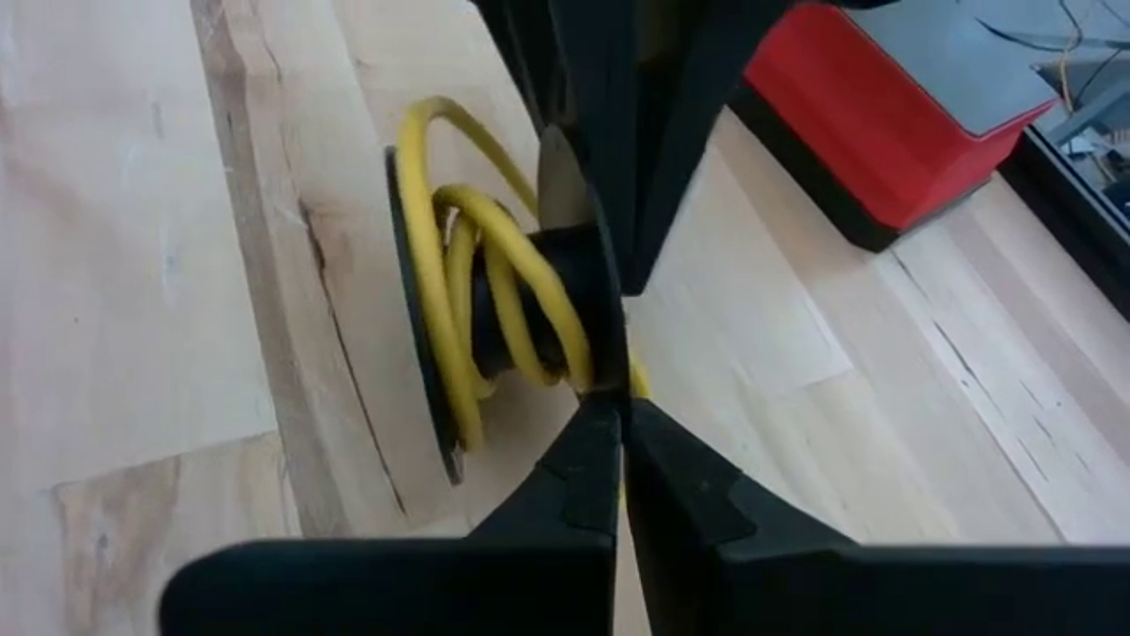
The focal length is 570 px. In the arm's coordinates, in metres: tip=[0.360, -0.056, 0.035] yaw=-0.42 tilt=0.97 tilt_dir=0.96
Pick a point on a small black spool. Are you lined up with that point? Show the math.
Small black spool: pixel (574, 248)
Spot straight below the gripper: (563, 485)
Offset right in the picture ~ -0.014 m
Offset up in the picture ~ 0.029 m
Picture right, in the arm's axes = (cos(yaw), sin(yaw)) = (cos(-0.42), sin(-0.42)) = (0.913, -0.408)
Picture up, in the arm's axes = (-sin(yaw), cos(yaw)) = (0.408, 0.913)
Move = offset right * picture right + offset up * picture up = -0.014 * (0.913, -0.408) + 0.029 * (0.408, 0.913) = (-0.001, 0.032) m
Goal = tip + move = (0.360, -0.056) + (-0.001, 0.032) = (0.359, -0.024) m
Length of the move = sqrt((-0.001)**2 + 0.032**2) = 0.032 m
Lined up (within 0.02 m)? 0.032 >= 0.02, so no
